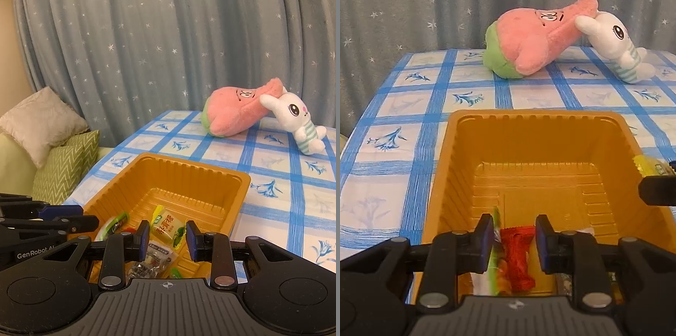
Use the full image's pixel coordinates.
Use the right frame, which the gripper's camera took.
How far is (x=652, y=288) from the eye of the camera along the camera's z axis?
61 mm

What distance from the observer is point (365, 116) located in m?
0.440

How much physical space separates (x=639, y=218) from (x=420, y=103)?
39.6 cm

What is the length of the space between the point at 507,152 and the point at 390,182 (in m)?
0.155

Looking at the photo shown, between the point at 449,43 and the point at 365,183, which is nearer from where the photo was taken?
the point at 365,183

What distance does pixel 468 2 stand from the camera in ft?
2.067

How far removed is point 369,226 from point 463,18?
0.595m

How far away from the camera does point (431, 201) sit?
0.765ft

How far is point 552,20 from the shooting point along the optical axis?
0.474m

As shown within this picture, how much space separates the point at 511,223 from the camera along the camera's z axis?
295mm

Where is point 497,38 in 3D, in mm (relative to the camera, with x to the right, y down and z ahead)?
(-21, -240, 478)

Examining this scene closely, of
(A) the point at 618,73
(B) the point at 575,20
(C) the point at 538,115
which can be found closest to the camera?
(C) the point at 538,115

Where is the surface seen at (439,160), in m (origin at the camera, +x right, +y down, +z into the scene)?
(-0.068, -0.007, 0.270)

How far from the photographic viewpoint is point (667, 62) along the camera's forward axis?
2.086 feet

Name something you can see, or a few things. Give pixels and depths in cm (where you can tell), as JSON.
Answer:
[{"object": "orange tray", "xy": [448, 178], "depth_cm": 25.6}, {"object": "red snack packet", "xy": [519, 259], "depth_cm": 23.8}, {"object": "white plush rabbit", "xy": [617, 43], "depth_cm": 44.8}, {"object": "pink plush toy", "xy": [538, 40], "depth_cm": 45.1}, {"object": "green-edged packet", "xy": [495, 245]}]

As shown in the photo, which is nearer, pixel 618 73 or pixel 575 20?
pixel 575 20

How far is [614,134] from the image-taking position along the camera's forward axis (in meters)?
0.325

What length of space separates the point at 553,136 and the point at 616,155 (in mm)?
81
